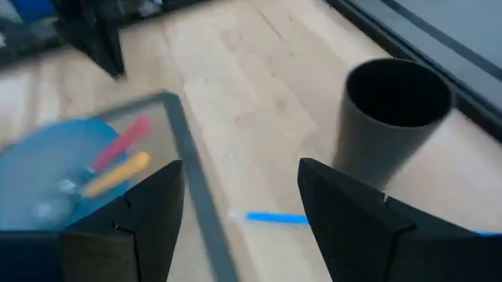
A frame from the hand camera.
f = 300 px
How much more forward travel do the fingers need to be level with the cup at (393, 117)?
168 mm
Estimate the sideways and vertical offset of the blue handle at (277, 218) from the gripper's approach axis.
right by 57 mm, then down by 147 mm
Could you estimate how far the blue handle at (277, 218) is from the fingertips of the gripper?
221 mm
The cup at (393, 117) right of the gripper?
yes
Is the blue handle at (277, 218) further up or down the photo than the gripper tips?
down
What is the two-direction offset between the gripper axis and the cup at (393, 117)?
right by 163 mm, then down by 41 mm
